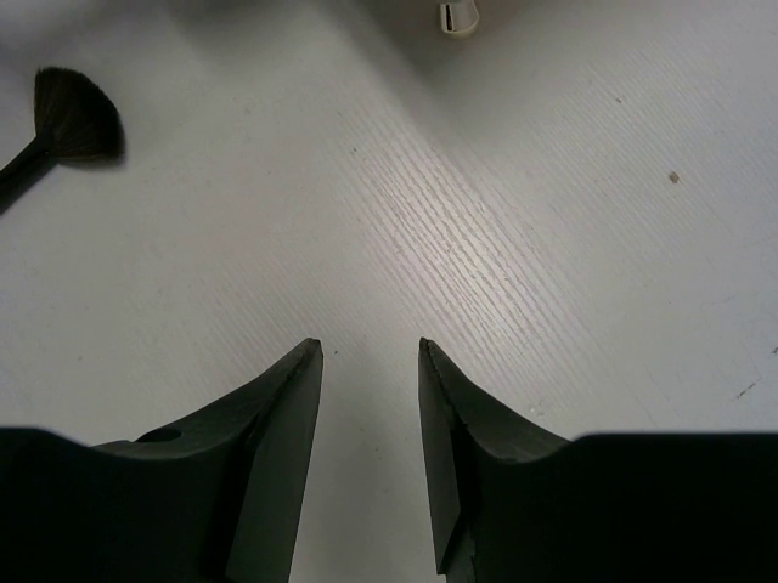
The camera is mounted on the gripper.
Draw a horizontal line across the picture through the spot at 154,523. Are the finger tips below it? No.
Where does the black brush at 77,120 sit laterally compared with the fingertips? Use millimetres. 180 millimetres left.
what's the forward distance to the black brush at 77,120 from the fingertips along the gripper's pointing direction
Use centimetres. 17.5 centimetres.
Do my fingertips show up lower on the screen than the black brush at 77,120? Yes.
